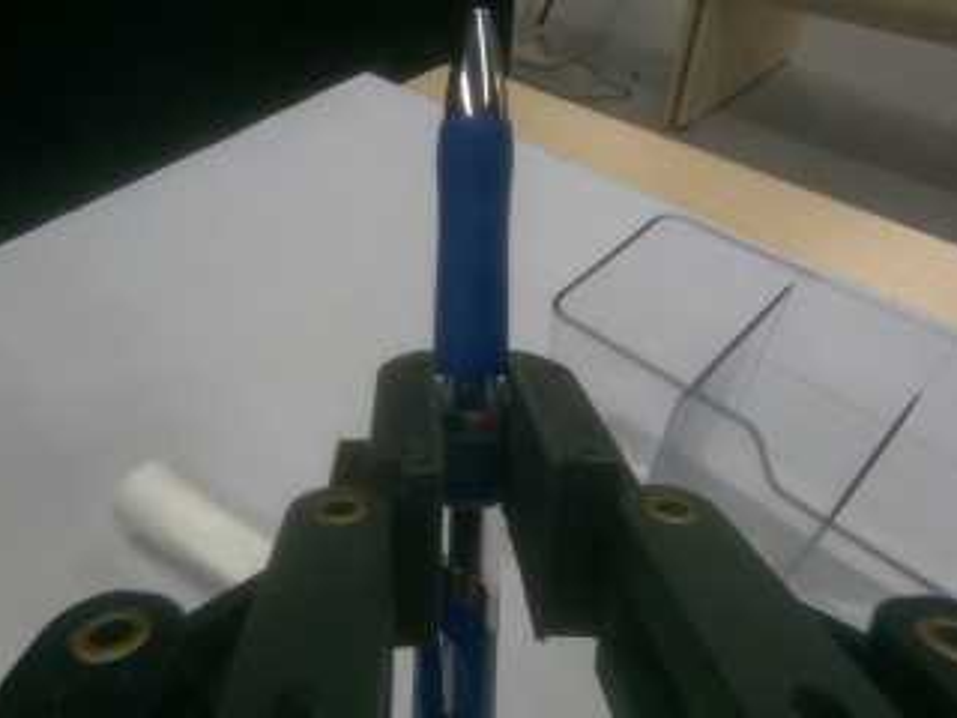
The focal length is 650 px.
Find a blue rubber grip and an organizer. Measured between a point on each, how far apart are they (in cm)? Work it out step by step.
Blue rubber grip: at (477, 139), depth ≈ 8.2 cm
Organizer: at (794, 399), depth ≈ 20.9 cm
Difference across the image ≈ 12.2 cm
Depth difference = 20.9 - 8.2 = 12.7 cm
Distance = √(difference across the image² + depth difference²) = √(12.2² + 12.7²) = 17.6 cm
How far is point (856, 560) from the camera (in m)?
0.147
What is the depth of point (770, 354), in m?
0.206
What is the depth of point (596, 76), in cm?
188.7
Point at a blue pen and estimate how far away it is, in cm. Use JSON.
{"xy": [453, 686], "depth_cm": 8.8}
